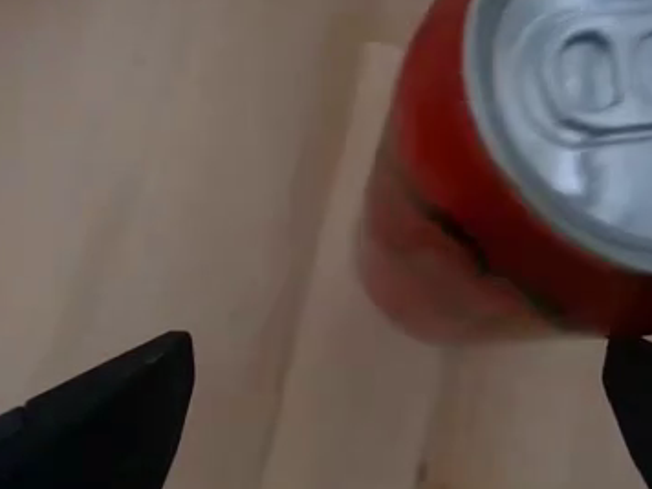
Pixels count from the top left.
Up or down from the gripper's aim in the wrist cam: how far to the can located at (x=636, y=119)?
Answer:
Target offset 4.7 centimeters up.
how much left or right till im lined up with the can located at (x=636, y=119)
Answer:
Roughly 2.6 centimeters right for the can located at (x=636, y=119).
